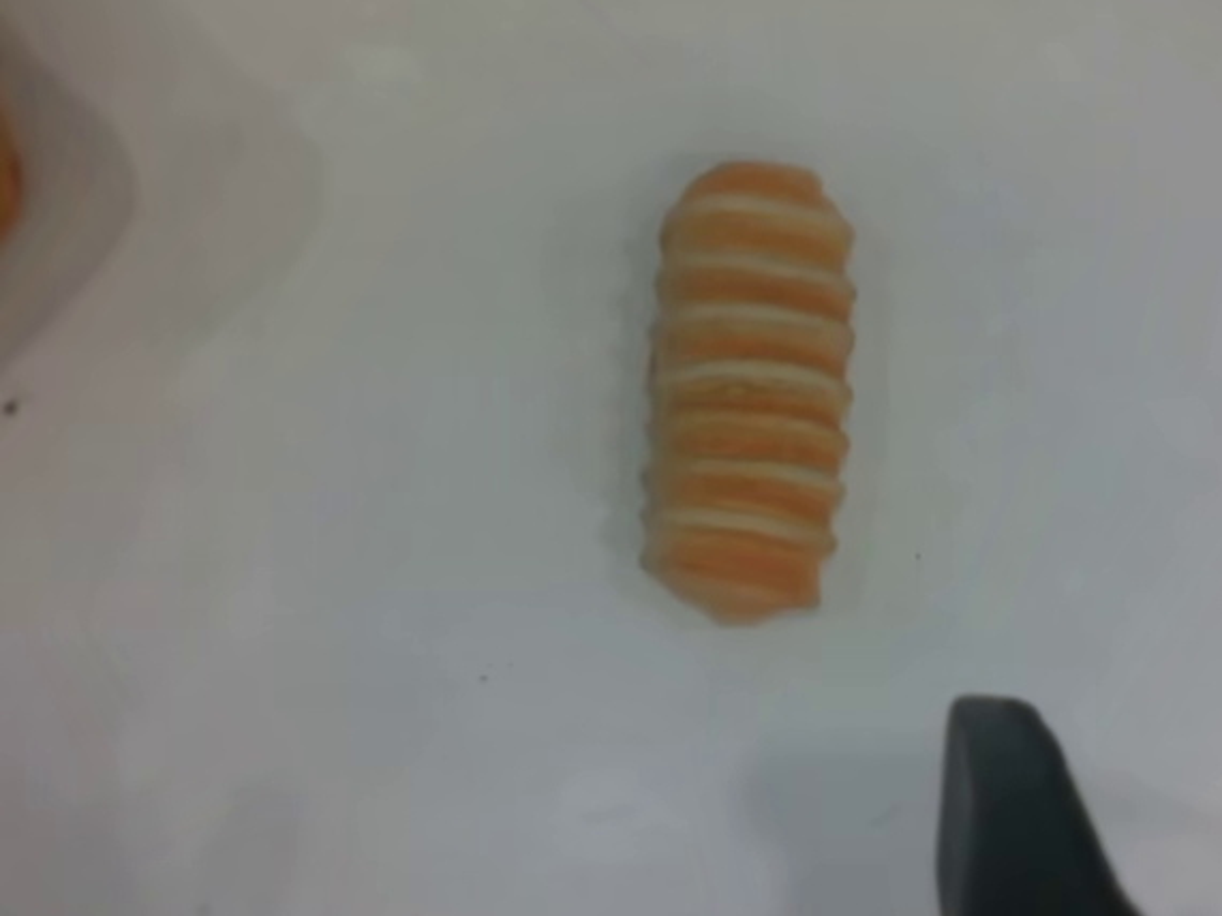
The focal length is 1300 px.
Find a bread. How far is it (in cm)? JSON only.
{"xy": [754, 287], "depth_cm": 40.2}
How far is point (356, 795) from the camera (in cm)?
39.8
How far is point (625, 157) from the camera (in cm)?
45.8
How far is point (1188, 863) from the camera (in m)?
0.397
